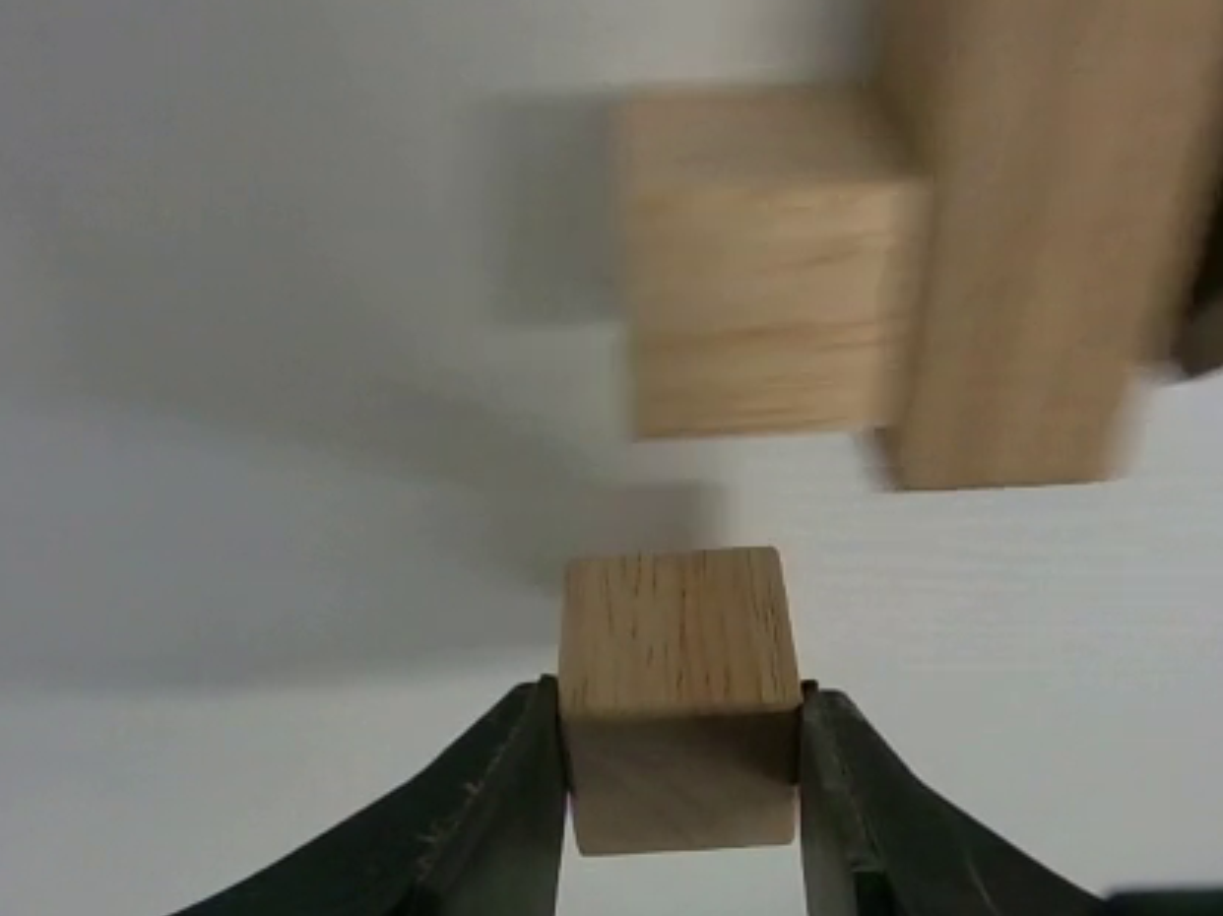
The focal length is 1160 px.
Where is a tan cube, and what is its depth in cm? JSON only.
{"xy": [677, 678], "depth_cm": 13.7}
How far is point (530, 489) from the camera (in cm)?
16.8
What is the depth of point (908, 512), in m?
0.18
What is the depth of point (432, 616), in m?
0.18
